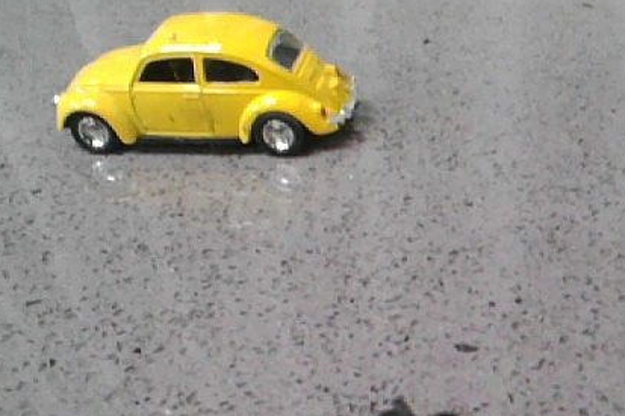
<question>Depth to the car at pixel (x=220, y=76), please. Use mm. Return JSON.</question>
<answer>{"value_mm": 257}</answer>
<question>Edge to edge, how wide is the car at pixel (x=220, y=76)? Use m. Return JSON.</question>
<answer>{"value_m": 0.048}</answer>
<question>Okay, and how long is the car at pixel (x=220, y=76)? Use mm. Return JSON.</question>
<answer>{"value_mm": 102}</answer>
